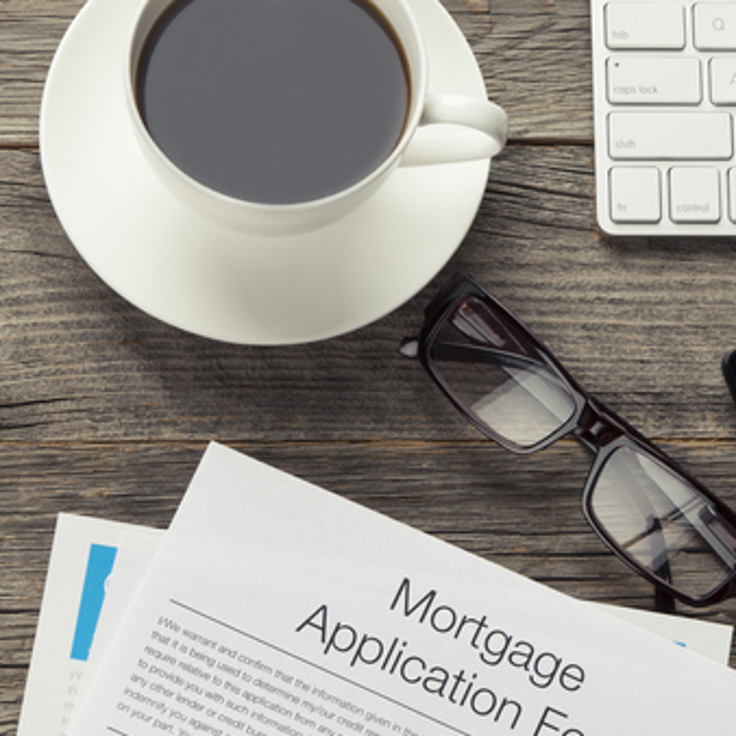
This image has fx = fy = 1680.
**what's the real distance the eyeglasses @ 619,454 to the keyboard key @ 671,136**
Approximately 10.4 centimetres.

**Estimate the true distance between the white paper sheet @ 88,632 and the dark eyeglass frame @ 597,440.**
Approximately 17.3 centimetres.

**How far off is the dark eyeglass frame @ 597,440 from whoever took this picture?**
Approximately 53.6 centimetres.

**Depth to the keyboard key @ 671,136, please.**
Approximately 54.0 centimetres.

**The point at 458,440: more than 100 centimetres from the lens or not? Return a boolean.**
False

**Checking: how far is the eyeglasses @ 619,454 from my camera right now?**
Approximately 53.4 centimetres.

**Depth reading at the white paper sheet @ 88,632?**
Approximately 53.3 centimetres.

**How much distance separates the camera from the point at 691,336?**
Approximately 54.5 centimetres.

